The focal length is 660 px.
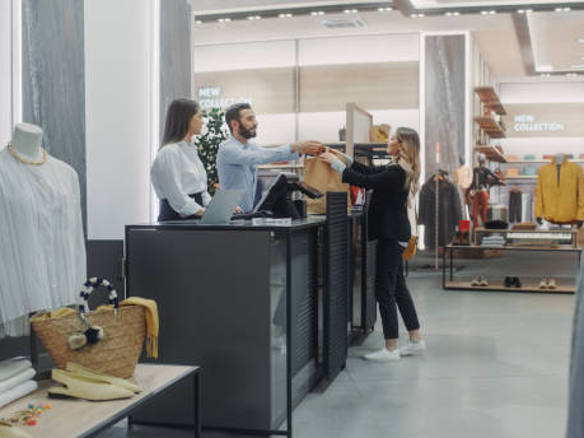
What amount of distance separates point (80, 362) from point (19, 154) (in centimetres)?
83

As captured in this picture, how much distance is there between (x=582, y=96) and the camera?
14148mm

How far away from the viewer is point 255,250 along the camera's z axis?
2859 mm

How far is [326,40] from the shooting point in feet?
32.7

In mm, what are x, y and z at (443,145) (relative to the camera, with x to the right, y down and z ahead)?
(2220, -1072, 9596)

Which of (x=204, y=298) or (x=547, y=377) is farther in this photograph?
(x=547, y=377)

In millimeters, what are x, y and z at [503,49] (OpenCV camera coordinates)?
(3595, -2892, 11102)

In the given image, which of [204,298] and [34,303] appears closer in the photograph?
[34,303]

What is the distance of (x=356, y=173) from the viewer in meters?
4.13

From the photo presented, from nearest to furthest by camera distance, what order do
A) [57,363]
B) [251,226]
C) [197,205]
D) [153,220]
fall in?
[57,363] < [251,226] < [197,205] < [153,220]

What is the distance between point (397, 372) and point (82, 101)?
8.18 feet

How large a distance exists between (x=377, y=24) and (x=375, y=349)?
18.9 feet

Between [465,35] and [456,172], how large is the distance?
2.05 meters

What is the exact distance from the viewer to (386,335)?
14.6ft

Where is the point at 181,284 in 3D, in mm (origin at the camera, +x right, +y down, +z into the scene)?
(-491, 291, 2959)

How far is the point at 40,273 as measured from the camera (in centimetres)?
245

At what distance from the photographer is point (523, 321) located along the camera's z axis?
18.9ft

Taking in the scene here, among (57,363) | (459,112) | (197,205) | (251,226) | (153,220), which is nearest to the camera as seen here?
(57,363)

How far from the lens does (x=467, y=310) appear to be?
20.8ft

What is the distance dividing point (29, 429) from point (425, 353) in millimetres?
3278

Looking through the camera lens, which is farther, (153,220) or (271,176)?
(271,176)

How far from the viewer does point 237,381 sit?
2.90 meters

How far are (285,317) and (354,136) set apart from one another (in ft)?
8.64
